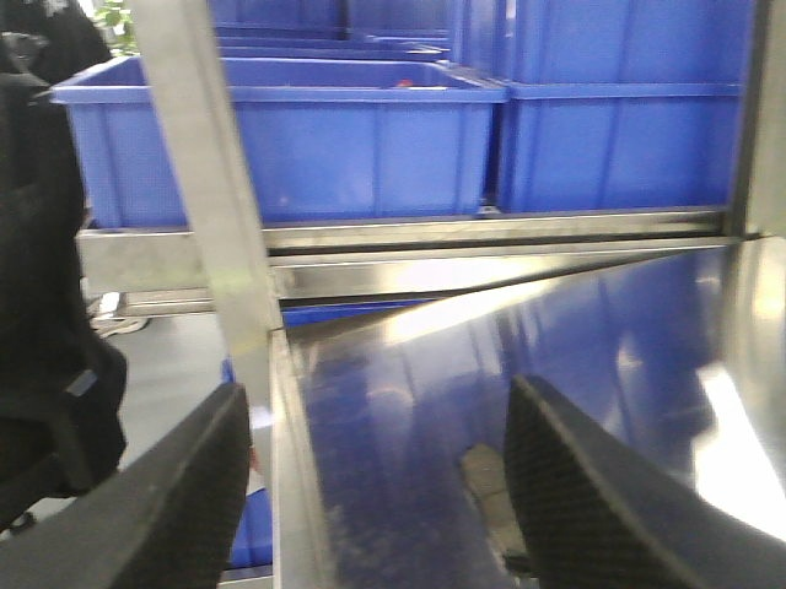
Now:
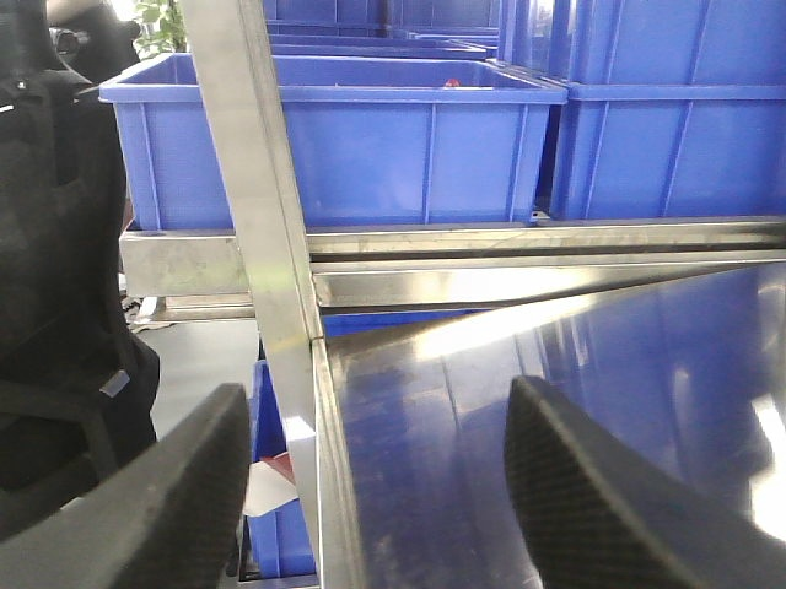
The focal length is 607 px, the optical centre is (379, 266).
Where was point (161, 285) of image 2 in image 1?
[122, 281]
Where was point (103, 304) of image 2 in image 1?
[67, 305]
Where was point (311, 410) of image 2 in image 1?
[270, 397]
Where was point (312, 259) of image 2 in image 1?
[269, 253]
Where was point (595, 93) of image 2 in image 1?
[533, 92]
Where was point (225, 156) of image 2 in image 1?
[180, 154]
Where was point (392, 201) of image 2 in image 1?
[345, 197]
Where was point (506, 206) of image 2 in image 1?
[455, 200]
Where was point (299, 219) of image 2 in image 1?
[253, 215]
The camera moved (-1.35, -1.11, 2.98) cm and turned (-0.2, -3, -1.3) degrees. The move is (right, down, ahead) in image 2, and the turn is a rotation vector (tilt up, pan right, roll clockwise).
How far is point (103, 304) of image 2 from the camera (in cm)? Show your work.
Same point in image 1: (67, 305)
Lens distortion: small
Without the rotation = (67, 305) rotated by (0.2, 3, 1.3) degrees = (105, 295)
Disparity in y = 295 − 304 = -9 px, too small to triangulate
Depth ≈ 95.6 cm
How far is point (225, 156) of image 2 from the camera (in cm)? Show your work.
Same point in image 1: (180, 154)
Lens distortion: small
Without the rotation = (180, 154) rotated by (0.2, 3, 1.3) degrees = (217, 149)
Disparity in x = 217 − 225 = -8 px, too small to triangulate
Depth ≈ 55.8 cm
